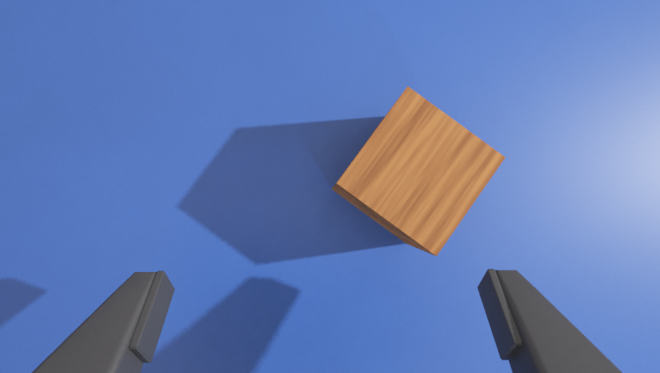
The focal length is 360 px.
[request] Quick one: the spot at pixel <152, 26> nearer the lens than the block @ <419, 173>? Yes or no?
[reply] no
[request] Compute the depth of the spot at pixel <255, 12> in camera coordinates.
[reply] 17.0 cm
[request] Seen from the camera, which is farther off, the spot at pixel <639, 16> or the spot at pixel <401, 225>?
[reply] the spot at pixel <639, 16>
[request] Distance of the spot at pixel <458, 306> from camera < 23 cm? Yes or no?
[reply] yes
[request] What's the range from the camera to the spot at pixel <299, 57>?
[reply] 17.0 cm
